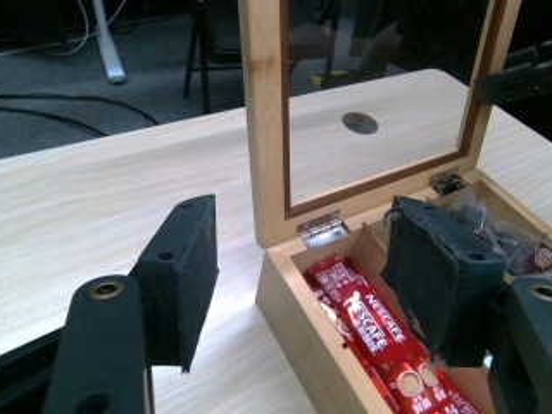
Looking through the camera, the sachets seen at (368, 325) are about 9.7 inches away.
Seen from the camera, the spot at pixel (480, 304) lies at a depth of 2.9 inches.
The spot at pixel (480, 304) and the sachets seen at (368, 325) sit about 7.2 inches from each other.
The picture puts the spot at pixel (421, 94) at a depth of 11.2 inches.
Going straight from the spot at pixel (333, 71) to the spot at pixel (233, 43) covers 37.7 inches.
